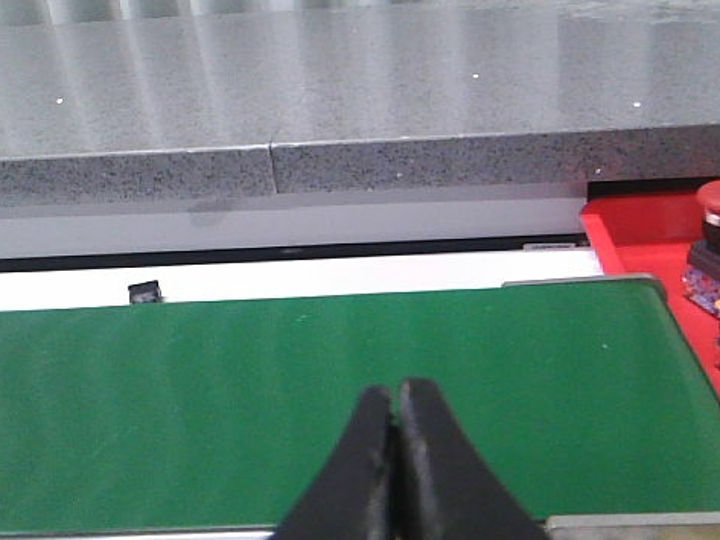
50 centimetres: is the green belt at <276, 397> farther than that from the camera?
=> No
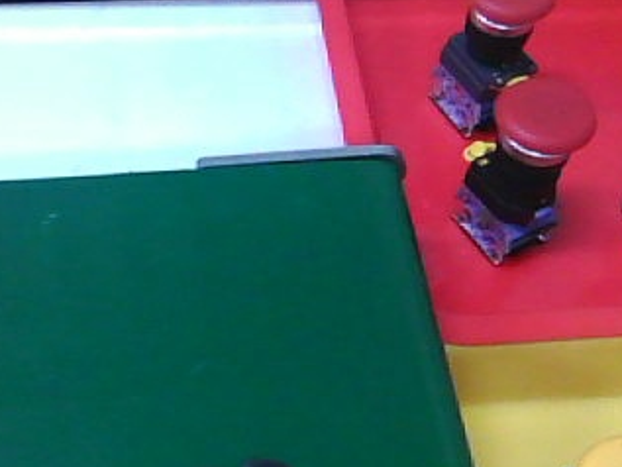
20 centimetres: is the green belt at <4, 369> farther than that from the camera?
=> Yes
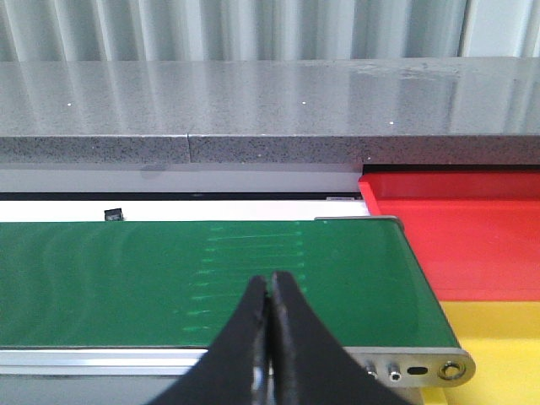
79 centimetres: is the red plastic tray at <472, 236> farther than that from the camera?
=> No
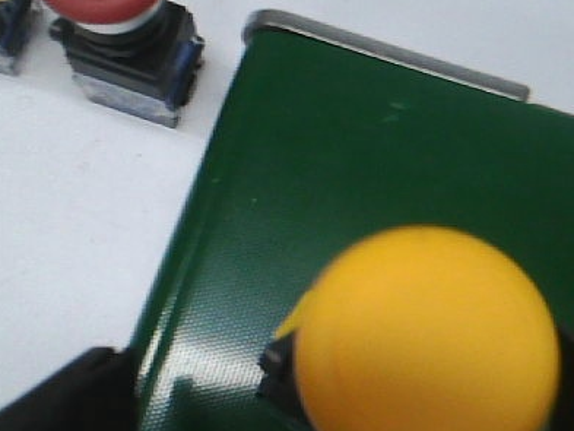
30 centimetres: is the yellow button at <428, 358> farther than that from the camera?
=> No
